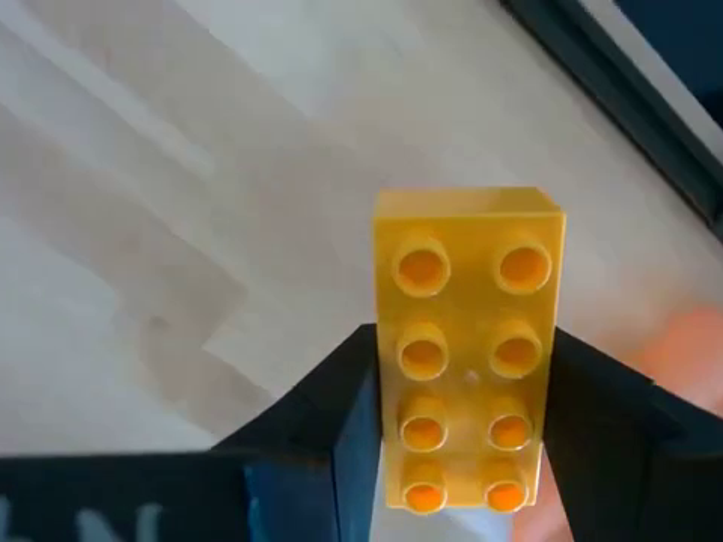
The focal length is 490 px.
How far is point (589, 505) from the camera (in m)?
0.072
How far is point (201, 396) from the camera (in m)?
0.294
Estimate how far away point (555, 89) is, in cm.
24.2
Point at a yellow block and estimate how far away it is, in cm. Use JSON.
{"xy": [469, 241], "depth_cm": 8.0}
